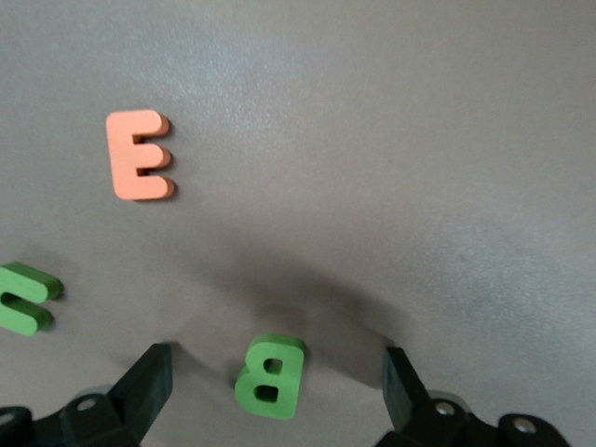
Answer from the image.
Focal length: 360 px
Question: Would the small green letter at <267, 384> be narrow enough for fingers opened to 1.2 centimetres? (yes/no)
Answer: no

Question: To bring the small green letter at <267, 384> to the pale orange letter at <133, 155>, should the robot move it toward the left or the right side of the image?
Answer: left

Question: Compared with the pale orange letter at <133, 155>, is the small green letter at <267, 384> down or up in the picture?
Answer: down

